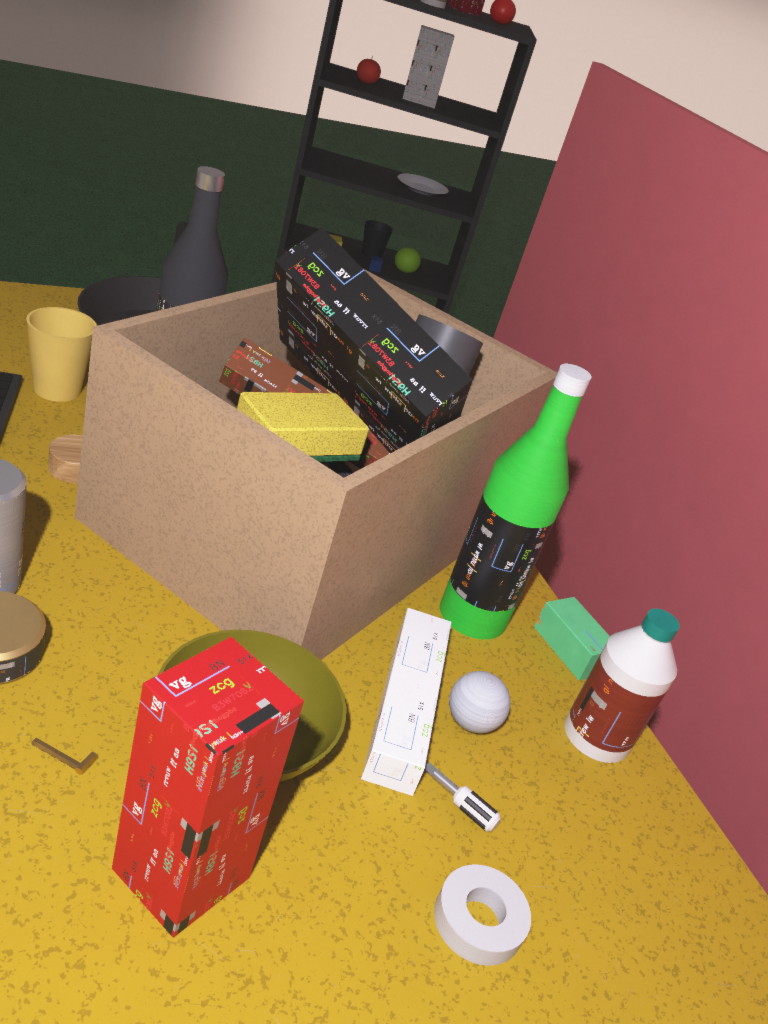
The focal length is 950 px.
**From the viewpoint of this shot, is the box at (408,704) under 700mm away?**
No.

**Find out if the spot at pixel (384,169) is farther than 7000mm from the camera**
No.

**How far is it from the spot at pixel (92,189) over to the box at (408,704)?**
approx 3257mm

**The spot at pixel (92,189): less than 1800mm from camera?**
No.

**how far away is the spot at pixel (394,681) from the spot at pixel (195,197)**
Around 583mm, point to point.

